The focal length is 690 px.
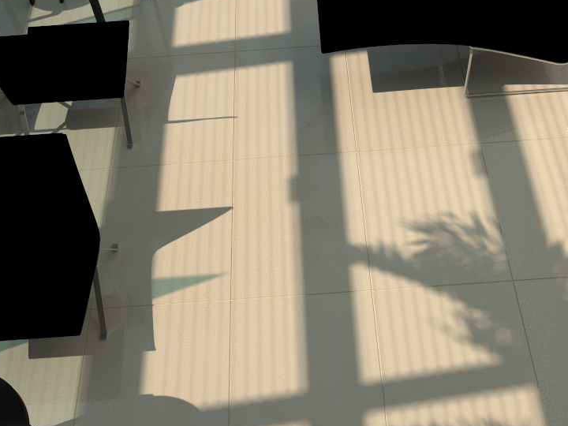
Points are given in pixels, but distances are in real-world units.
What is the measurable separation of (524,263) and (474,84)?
1596 mm

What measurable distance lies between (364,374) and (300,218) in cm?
118

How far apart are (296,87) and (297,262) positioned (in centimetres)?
158

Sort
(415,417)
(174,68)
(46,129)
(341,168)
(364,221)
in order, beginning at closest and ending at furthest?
(415,417)
(364,221)
(341,168)
(46,129)
(174,68)

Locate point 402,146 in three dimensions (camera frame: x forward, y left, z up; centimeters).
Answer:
(473, -79, 43)

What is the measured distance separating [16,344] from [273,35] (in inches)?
119

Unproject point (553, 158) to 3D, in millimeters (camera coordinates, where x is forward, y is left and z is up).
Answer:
(4547, -1755, 356)

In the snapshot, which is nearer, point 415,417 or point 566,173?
point 415,417

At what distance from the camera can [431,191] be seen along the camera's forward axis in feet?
14.6

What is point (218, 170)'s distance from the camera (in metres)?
4.72

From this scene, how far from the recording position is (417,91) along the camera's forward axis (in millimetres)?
5082

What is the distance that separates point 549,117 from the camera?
4803 mm

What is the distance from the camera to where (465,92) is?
4.96m

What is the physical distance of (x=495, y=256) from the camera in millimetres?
4052

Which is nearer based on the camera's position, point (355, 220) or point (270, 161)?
point (355, 220)

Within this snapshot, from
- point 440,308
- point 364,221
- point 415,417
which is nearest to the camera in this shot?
point 415,417

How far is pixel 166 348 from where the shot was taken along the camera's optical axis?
3.82 m

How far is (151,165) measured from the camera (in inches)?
189

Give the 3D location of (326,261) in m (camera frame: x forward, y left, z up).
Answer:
(4.13, -0.25, -0.29)

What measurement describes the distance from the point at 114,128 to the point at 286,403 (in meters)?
2.48

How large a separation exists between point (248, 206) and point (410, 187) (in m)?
1.04

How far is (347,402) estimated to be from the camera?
3494 mm
